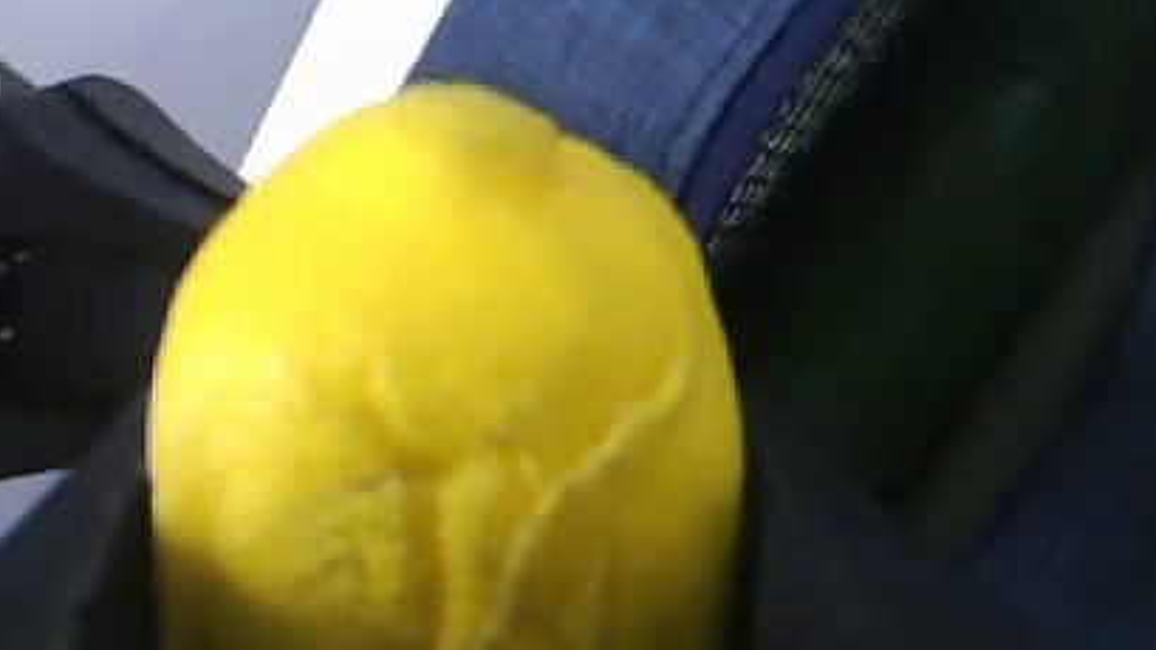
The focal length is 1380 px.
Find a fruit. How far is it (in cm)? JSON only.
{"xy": [447, 493], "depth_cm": 8.9}
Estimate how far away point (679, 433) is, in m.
0.096
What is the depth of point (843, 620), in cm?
8.4
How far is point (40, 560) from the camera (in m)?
0.090
